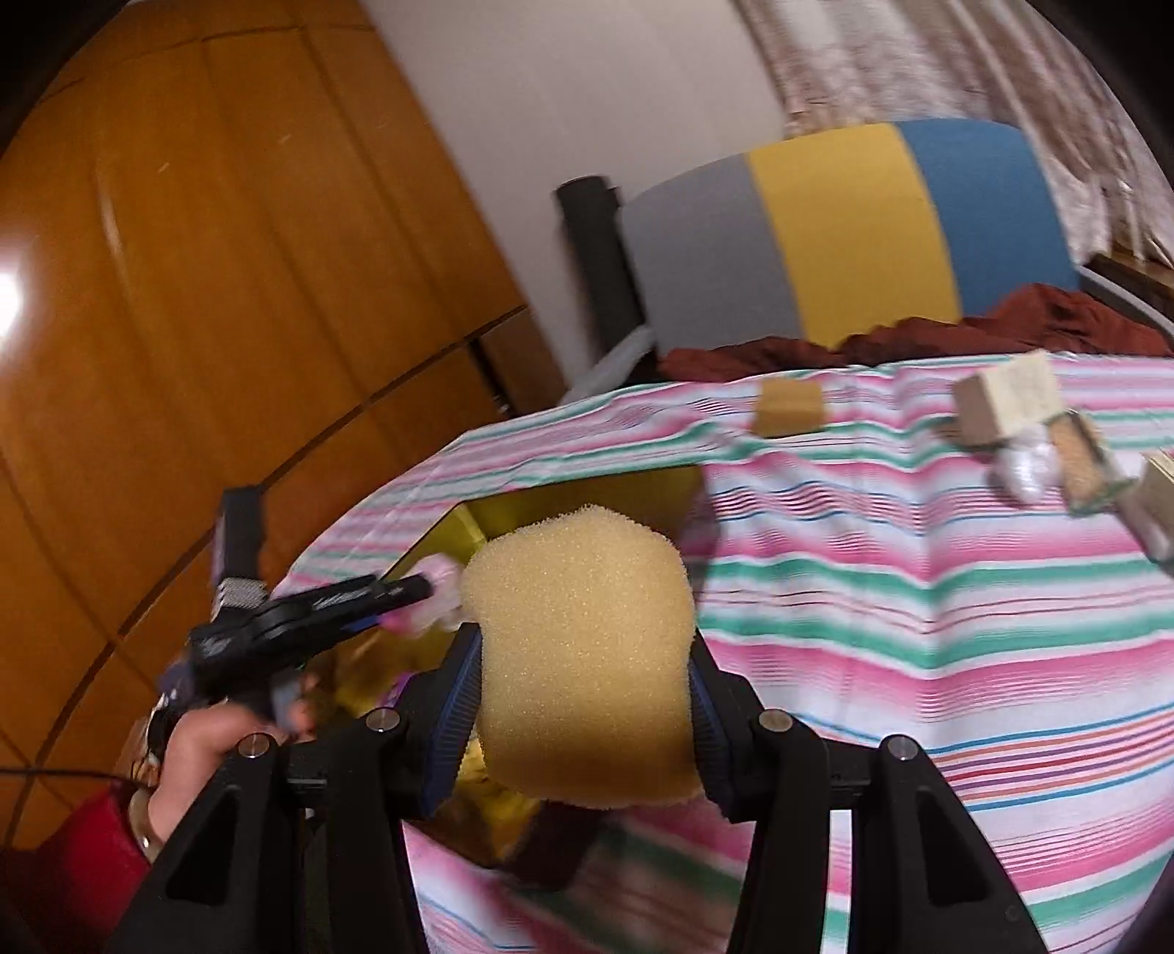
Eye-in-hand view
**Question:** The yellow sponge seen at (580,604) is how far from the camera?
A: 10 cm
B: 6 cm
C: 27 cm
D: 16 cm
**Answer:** A

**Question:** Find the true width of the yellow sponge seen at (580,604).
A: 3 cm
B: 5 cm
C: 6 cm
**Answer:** B

